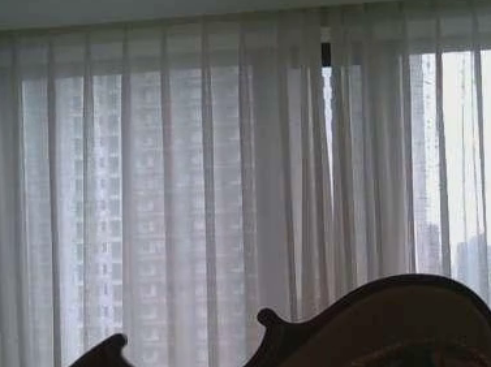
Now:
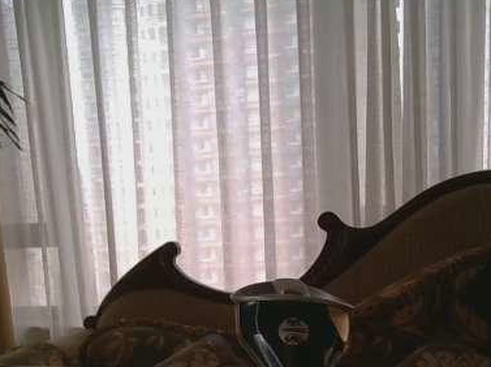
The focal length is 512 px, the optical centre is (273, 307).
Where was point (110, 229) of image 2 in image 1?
[56, 317]
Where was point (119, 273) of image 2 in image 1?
[62, 360]
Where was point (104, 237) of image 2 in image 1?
[50, 325]
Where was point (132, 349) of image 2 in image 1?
out of view
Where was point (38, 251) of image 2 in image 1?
out of view
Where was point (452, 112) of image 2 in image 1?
[376, 219]
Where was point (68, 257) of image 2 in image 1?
[10, 343]
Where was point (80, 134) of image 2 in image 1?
[31, 227]
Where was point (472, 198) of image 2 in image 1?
[392, 299]
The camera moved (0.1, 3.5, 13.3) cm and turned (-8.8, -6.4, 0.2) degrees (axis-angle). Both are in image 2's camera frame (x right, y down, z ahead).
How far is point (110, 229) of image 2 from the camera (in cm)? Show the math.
Match in image 1: (56, 317)
Lens distortion: small
Without the rotation = (56, 317) rotated by (8.8, 6.4, -0.2) degrees = (119, 240)
Shift in y = 240 - 229 = 11 px
Pixels from centre = 240 - 307 = -67 px
Depth = (focal length * move down - pixels from centre * move ahead) / shift = (512 * 3.5 - (-67) * 13.3) / 11 = (1792 - (-891.1)) / 11 = 2683.1 / 11 = 243.9 cm
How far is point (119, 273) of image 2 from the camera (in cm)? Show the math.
Match in image 1: (62, 360)
Lens distortion: small
Without the rotation = (62, 360) rotated by (8.8, 6.4, -0.2) degrees = (127, 281)
Shift in x = 127 - 119 = 8 px, too small to triangulate
Depth ~ 241.5 cm
